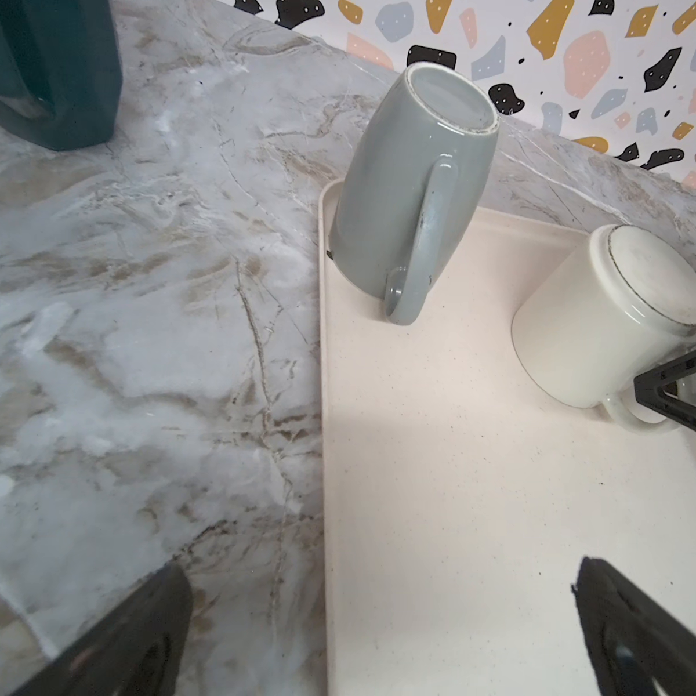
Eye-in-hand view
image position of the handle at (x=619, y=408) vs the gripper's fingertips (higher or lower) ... higher
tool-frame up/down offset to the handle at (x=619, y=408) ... 0.05 metres down
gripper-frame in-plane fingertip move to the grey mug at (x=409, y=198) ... 0.01 metres to the right / 0.07 metres up
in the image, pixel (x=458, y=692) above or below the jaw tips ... below
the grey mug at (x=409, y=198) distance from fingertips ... 0.16 metres
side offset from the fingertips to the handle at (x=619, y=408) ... 0.15 metres to the right
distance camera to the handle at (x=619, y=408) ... 0.25 metres
